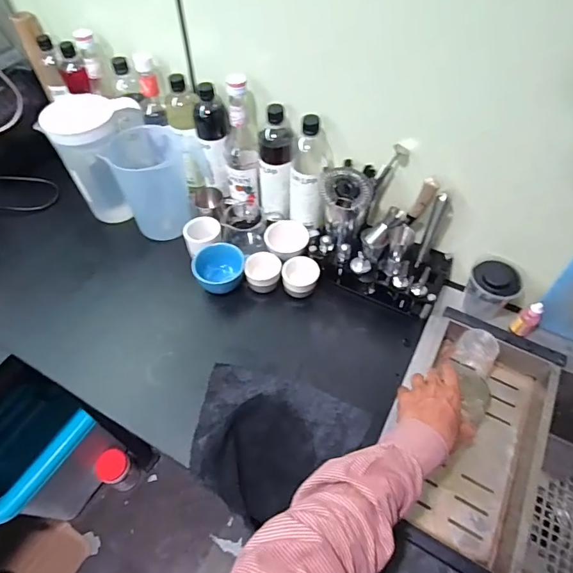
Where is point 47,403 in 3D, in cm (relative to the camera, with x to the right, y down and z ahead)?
(-69.5, 33.7, 121.2)

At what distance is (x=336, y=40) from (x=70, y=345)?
719 mm

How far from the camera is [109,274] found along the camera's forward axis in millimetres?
836

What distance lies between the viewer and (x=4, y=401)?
112.8cm

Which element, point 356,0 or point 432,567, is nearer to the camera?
point 432,567

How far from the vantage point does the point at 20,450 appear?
3.825 feet

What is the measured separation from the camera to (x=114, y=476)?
4.352 ft

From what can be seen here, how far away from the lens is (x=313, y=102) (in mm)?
764

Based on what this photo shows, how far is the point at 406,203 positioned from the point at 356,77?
245 millimetres

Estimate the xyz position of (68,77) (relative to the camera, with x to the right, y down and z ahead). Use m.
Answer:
(-0.460, -0.442, 0.855)

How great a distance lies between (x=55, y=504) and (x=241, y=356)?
983 mm

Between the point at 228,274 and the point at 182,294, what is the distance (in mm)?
98

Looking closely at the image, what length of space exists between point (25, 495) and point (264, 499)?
76.4 centimetres

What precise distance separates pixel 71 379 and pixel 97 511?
948mm

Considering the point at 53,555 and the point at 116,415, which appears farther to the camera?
the point at 53,555

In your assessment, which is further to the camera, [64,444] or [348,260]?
[64,444]

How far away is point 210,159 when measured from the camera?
792 millimetres

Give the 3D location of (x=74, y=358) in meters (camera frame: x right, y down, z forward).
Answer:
(-0.365, 0.123, 0.717)

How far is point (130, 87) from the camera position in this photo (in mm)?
821

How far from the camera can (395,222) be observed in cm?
68.2

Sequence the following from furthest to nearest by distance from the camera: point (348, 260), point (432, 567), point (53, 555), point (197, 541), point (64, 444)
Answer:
point (197, 541) → point (53, 555) → point (64, 444) → point (348, 260) → point (432, 567)

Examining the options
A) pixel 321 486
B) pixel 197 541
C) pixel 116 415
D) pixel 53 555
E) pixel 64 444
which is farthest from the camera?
pixel 197 541

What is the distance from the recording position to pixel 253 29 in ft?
2.478
